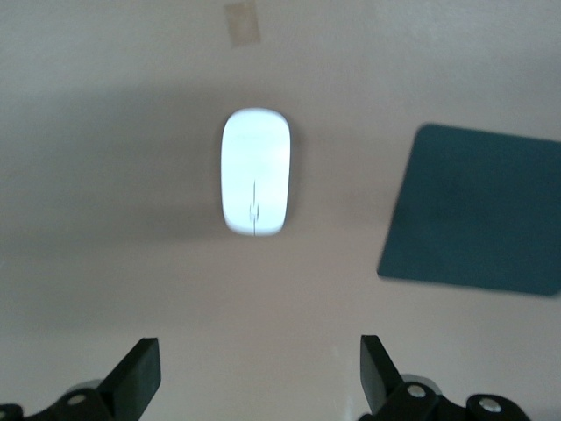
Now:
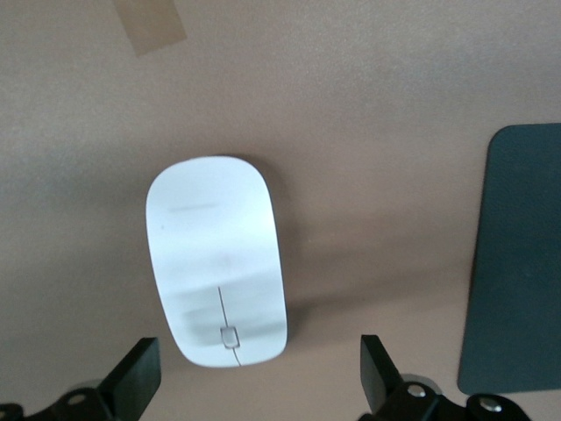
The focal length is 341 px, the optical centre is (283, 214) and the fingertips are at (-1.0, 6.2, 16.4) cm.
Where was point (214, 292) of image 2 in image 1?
[251, 184]
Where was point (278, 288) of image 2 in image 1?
[285, 190]
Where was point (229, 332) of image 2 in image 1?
[254, 209]
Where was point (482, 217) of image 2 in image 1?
[406, 176]
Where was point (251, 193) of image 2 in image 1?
[280, 136]
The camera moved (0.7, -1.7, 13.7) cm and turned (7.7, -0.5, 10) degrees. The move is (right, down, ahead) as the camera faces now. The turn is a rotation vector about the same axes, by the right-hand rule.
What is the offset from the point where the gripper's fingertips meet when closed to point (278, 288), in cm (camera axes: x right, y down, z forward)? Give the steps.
In image 1: (285, 190)
Lens distortion: small
Corrected for the turn = (285, 190) rotated by (-7.7, 0.5, -10) degrees = (288, 235)
Disparity in y = 235 - 288 = -53 px
Pixels from centre = 235 - 214 = 21 px
Depth = (focal length * move down - pixels from centre * move ahead) / disparity = (341 * (-1.7) - 21 * 13.7) / (-53) = (-579.7 - 287.7) / (-53) = -867.4 / (-53) = 16.4 cm
Right of the camera = (x - centre x) * depth / focal length = (278 - 283) * 16.4 / 341 = -0.2 cm
Down from the camera = (y - centre y) * depth / focal length = (288 - 214) * 16.4 / 341 = 3.6 cm
Offset = (right, down, depth) - fingertips = (-0.2, 3.6, 16.4) - (-1.0, 6.2, 16.4) = (0.8, -2.6, 0.0) cm
Would closing now pinch that exact spot? no
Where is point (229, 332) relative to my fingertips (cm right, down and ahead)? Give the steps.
In image 1: (254, 209)
Lens distortion: small
Corrected for the turn = (254, 209) rotated by (-7.7, 0.5, -10) degrees = (260, 260)
Disparity in y = 260 - 332 = -72 px
Pixels from centre = 260 - 214 = 46 px
Depth = (focal length * move down - pixels from centre * move ahead) / disparity = (341 * (-1.7) - 46 * 13.7) / (-72) = (-579.7 - 630.2) / (-72) = -1209.9 / (-72) = 16.8 cm
Right of the camera = (x - centre x) * depth / focal length = (229 - 283) * 16.8 / 341 = -2.7 cm
Down from the camera = (y - centre y) * depth / focal length = (332 - 214) * 16.8 / 341 = 5.8 cm
Offset = (right, down, depth) - fingertips = (-2.7, 5.8, 16.8) - (-1.0, 6.2, 16.4) = (-1.7, -0.4, 0.4) cm
Would closing now pinch that exact spot? yes
